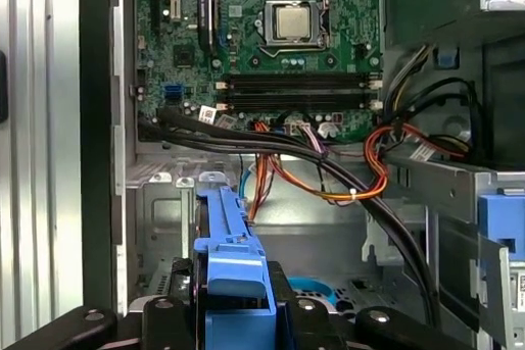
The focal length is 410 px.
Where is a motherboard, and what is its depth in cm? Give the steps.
Pixel: (258, 17)
Edges: (137, 10), (379, 10)
Size in pixels = 379 - 137 = 242 px
True size ~ 24.1 cm
Distance = focal length * true size / size in pixels = 410 * 24.1 / 242 = 40.8 cm
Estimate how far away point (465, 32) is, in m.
0.32
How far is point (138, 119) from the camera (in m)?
0.40
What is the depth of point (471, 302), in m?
0.26
